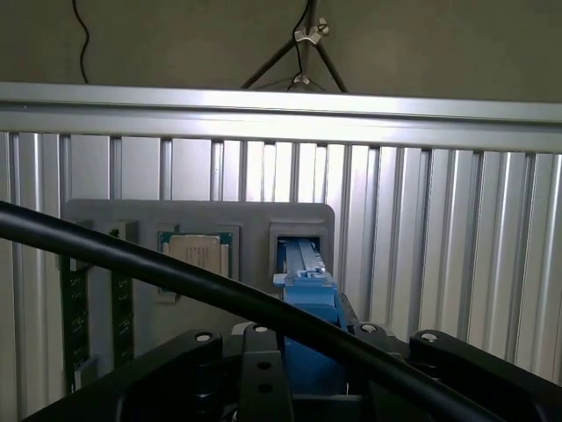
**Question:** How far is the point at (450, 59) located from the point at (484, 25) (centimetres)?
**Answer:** 15.3

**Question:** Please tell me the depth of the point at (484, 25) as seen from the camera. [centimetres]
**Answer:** 108.8

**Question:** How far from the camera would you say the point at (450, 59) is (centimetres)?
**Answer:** 108.8

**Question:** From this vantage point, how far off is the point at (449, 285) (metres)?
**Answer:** 0.272

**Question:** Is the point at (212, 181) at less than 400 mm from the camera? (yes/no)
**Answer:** yes

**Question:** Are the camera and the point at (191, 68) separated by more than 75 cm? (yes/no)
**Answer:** yes

